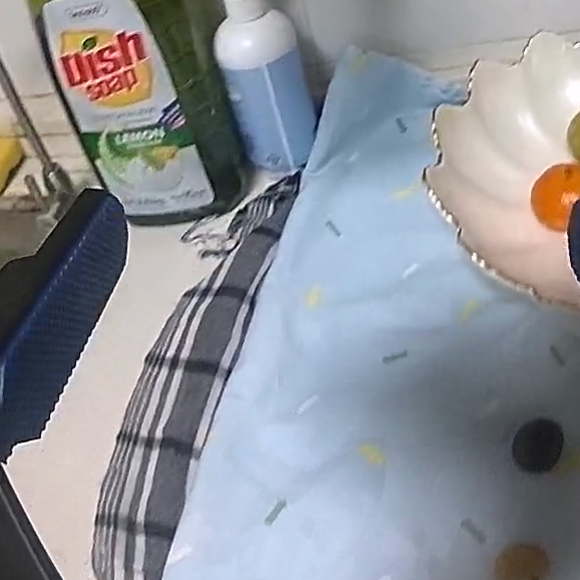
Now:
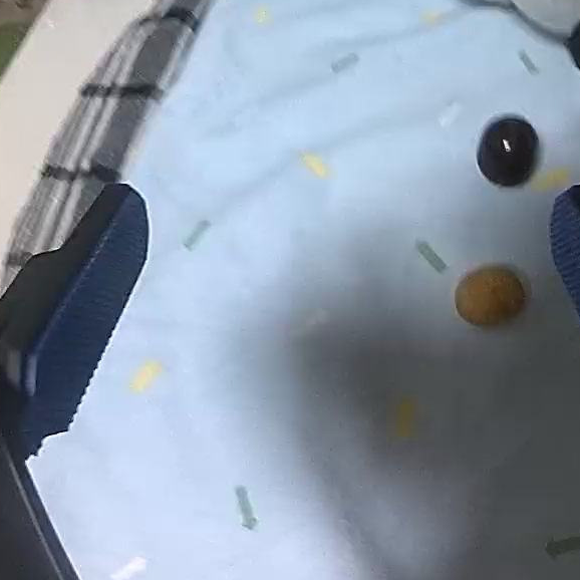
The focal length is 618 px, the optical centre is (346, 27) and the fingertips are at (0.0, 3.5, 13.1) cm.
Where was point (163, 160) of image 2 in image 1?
[236, 440]
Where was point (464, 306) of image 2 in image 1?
[501, 574]
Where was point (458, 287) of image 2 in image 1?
[496, 559]
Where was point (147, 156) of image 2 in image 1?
[219, 433]
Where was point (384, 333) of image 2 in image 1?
out of view
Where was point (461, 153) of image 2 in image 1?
[498, 443]
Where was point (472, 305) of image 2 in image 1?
[507, 574]
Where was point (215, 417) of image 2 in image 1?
out of view
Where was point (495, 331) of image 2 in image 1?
out of view
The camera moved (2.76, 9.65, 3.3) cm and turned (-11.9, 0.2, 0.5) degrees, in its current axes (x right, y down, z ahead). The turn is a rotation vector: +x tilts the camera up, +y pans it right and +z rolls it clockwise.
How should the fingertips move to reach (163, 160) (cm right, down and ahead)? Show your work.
In image 1: (236, 440)
Lens distortion: too large to triangulate
Depth ≈ 27.5 cm
Right of the camera ≈ -8.6 cm
Down from the camera ≈ 6.2 cm
From the fingertips = (right, down, depth) − fingertips = (-8.6, 6.2, 27.5) − (0.0, 3.5, 13.1) = (-8.6, 2.7, 14.4) cm
Between the fingers? no
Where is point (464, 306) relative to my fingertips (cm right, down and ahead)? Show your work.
In image 1: (501, 574)
Lens distortion: too large to triangulate
Depth ≈ 18.8 cm
Right of the camera ≈ 3.9 cm
Down from the camera ≈ 9.3 cm
From the fingertips = (right, down, depth) − fingertips = (3.9, 9.3, 18.8) − (0.0, 3.5, 13.1) = (3.9, 5.8, 5.7) cm
Between the fingers? no
